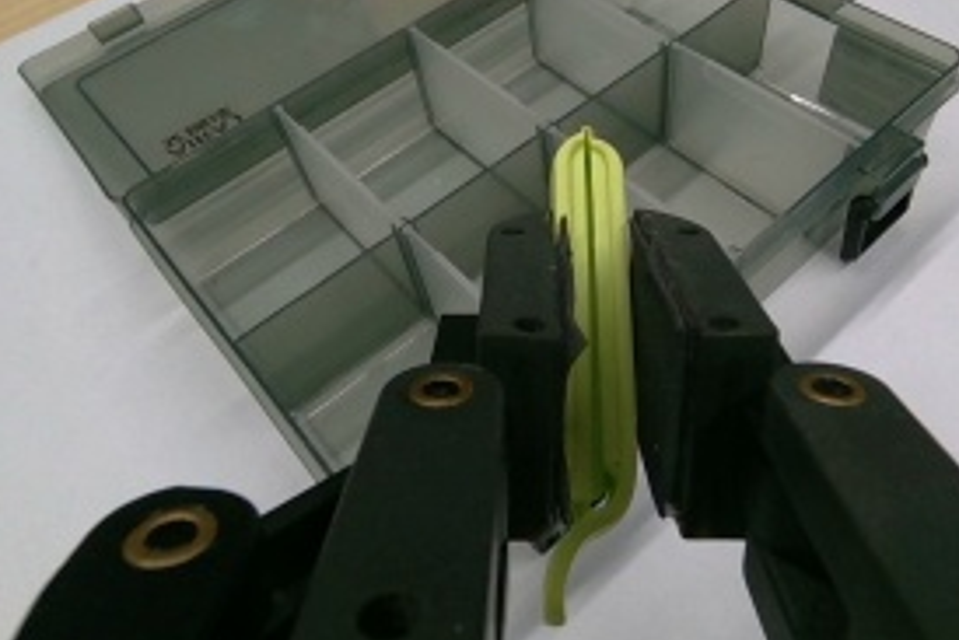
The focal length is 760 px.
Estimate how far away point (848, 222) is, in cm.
20.2
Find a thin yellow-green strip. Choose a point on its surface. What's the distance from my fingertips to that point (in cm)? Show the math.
Where the fingertips would meet: pixel (611, 320), depth ≈ 11.2 cm
Thin yellow-green strip: pixel (596, 313), depth ≈ 9.5 cm
Forward = object depth - fingertip depth = 9.5 - 11.2 = -1.7 cm
Right of the fingertips ≈ -0.3 cm
Down from the fingertips ≈ -0.2 cm
Straight-line distance = √(forward² + right² + down²) = √((-1.7)² + (-0.3)² + (-0.2)²) = 1.7 cm
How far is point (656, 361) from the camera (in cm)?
8.6
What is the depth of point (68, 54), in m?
0.291
